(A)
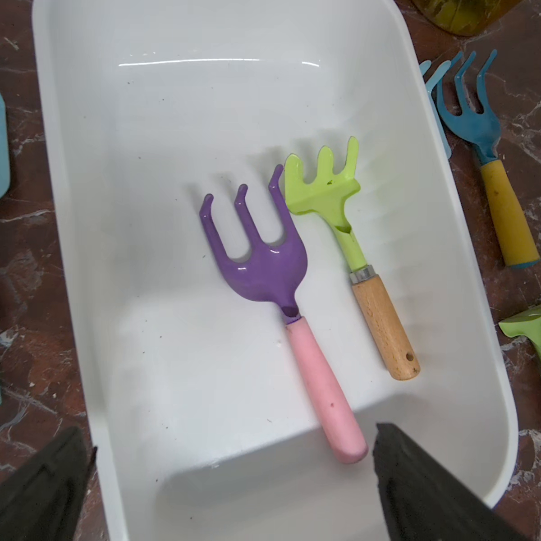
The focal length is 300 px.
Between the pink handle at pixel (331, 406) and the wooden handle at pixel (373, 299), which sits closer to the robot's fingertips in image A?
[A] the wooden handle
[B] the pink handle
B
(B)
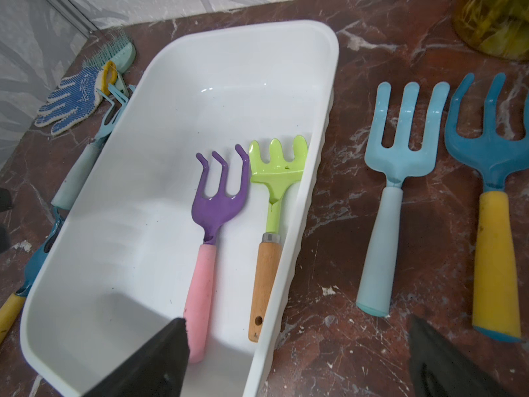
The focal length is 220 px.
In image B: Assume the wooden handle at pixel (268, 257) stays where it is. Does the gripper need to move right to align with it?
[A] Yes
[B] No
B
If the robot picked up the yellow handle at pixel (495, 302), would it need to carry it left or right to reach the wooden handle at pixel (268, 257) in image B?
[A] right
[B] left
B
